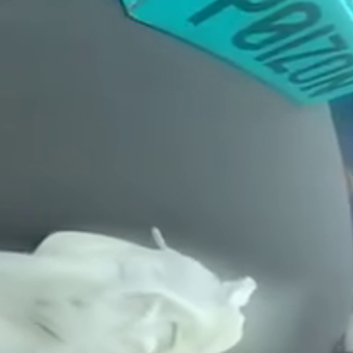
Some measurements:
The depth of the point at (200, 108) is 338 millimeters.
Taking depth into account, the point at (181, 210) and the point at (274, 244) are 163 millimeters apart.
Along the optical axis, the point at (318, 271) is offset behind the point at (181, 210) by 221 millimeters.
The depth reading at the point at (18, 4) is 218 millimeters.
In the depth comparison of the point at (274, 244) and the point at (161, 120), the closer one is the point at (161, 120).
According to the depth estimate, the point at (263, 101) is 454 millimeters from the camera.
